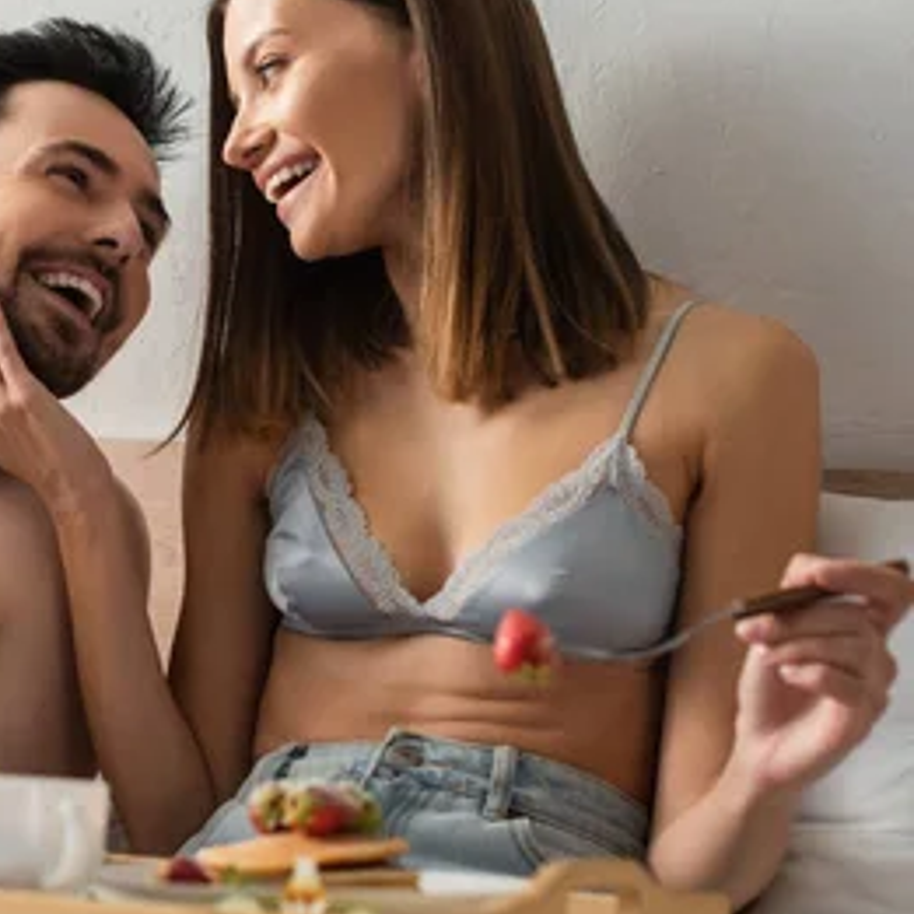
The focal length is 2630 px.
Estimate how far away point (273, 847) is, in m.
1.415
